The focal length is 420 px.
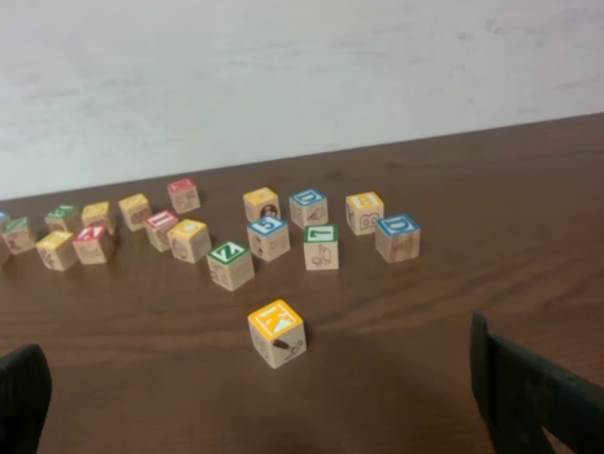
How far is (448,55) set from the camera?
1.907 ft

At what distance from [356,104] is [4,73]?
474mm

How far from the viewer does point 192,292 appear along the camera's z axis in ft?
1.251

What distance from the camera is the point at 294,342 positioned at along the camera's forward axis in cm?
30.1

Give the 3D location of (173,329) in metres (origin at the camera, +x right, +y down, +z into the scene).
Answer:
(-0.108, 0.086, 0.342)

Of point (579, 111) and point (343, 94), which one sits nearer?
point (343, 94)

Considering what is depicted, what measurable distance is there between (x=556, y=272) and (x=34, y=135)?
2.088 ft

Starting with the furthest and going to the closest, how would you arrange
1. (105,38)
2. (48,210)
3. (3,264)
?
(48,210), (105,38), (3,264)

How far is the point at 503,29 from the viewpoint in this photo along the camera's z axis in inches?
22.62

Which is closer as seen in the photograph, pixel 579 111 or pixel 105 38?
pixel 105 38

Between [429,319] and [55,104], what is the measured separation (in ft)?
1.750

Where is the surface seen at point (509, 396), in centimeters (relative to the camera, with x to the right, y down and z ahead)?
(4.0, 3.3, 8.8)

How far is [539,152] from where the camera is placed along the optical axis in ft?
1.839

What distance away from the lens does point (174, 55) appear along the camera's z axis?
0.528 meters

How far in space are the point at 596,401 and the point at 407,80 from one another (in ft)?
1.883

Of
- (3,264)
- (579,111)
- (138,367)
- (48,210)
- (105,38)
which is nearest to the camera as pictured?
(138,367)

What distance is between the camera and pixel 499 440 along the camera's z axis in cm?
9.2

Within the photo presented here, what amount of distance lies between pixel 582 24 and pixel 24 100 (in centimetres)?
74.4

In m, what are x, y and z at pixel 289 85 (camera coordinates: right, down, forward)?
(-0.019, -0.191, 0.569)

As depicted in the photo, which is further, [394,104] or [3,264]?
[394,104]

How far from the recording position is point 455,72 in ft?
1.949

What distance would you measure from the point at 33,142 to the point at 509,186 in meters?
0.620

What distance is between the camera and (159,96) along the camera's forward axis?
552 mm
